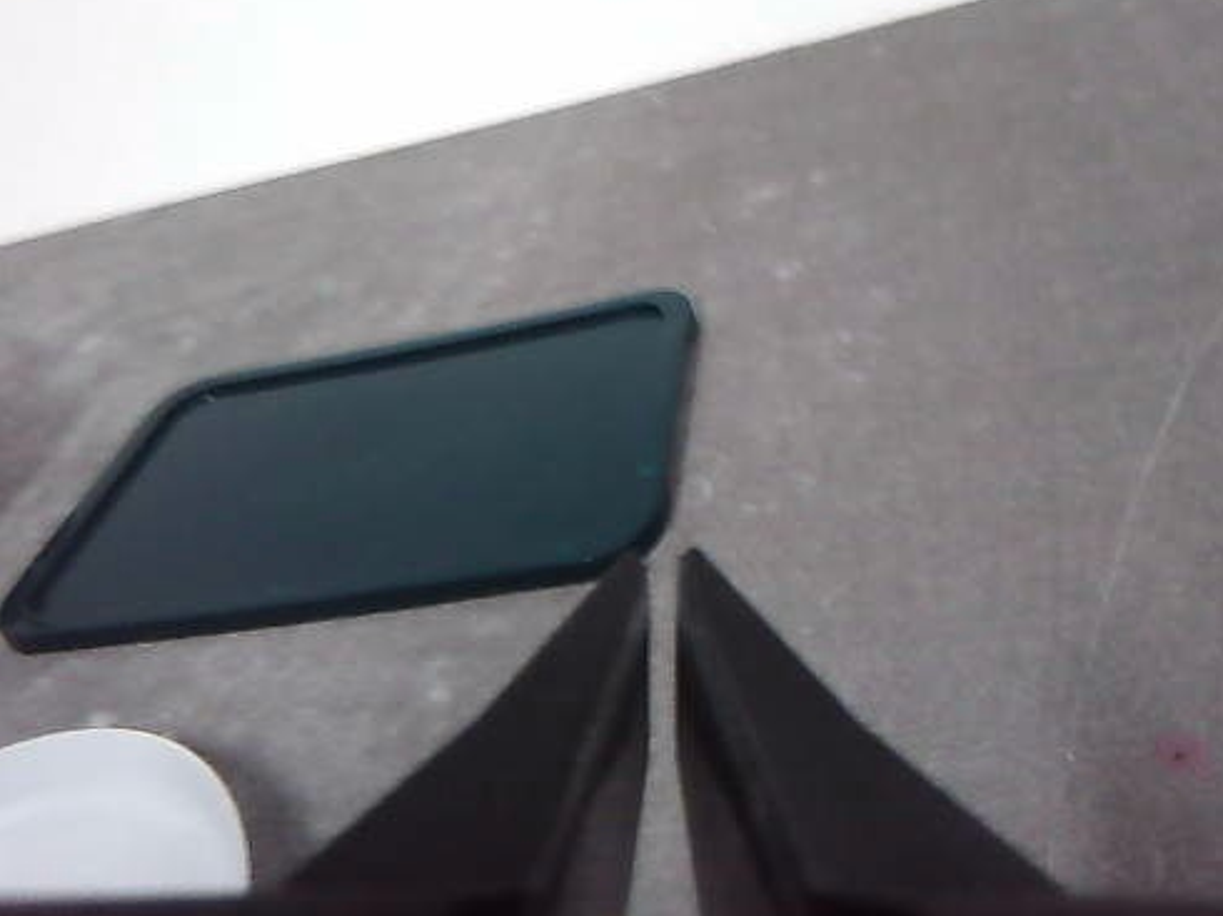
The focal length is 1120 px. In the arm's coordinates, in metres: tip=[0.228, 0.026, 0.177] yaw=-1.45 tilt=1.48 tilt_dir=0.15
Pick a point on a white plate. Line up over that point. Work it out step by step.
White plate: pixel (78, 809)
Going straight down, the gripper lands: below the image
Gap right in the image ≈ -0.228 m
Gap up in the image ≈ 0.137 m
Image right, in the arm's axes = (cos(yaw), sin(yaw)) = (cos(-1.45), sin(-1.45)) = (0.121, -0.993)
Image up, in the arm's axes = (-sin(yaw), cos(yaw)) = (0.993, 0.121)
Move = gap right × image right + gap up × image up = -0.228 × (0.121, -0.993) + 0.137 × (0.993, 0.121) = (0.108, 0.243) m
Goal = tip + move = (0.228, 0.026) + (0.108, 0.243) = (0.336, 0.269) m
Length of the move = √(0.108² + 0.243²) = 0.266 m
Lined up already (within 0.02 m)? 0.266 ≥ 0.02, so no
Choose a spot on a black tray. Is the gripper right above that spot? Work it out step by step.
Black tray: pixel (477, 460)
Going straight down, the gripper lands: below the image
Gap right in the image ≈ -0.117 m
Gap up in the image ≈ 0.262 m
Image right, in the arm's axes = (cos(yaw), sin(yaw)) = (cos(-1.45), sin(-1.45)) = (0.121, -0.993)
Image up, in the arm's axes = (-sin(yaw), cos(yaw)) = (0.993, 0.121)
Move = gap right × image right + gap up × image up = -0.117 × (0.121, -0.993) + 0.262 × (0.993, 0.121) = (0.246, 0.148) m
Goal = tip + move = (0.228, 0.026) + (0.246, 0.148) = (0.474, 0.174) m
Length of the move = √(0.246² + 0.148²) = 0.287 m
Lined up (within 0.02 m)? 0.287 ≥ 0.02, so no
